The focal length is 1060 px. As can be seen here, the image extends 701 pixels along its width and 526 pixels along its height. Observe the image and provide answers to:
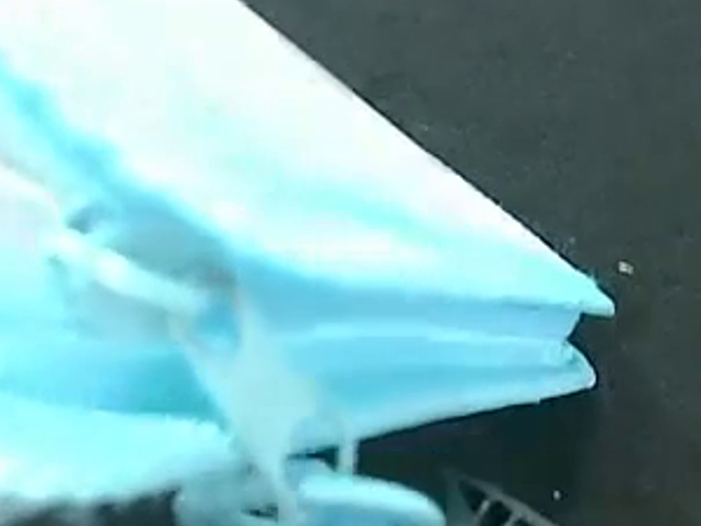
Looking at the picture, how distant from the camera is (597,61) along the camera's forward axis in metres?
0.319

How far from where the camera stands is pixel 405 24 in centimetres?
32.1

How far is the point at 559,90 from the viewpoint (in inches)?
12.19

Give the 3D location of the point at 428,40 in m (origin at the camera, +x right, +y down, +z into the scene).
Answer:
(0.023, -0.065, 0.318)

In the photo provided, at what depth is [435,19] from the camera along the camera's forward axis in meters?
0.324

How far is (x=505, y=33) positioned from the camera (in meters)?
0.322

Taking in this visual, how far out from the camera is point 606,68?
31.7cm

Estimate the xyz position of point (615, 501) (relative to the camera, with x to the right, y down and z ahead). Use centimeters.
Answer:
(5.9, 5.3, 22.7)

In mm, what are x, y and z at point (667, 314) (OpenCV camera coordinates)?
(80, 13, 261)

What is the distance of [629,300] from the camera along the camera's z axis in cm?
26.3

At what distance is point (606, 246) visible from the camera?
274mm

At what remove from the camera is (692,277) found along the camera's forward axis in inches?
10.61
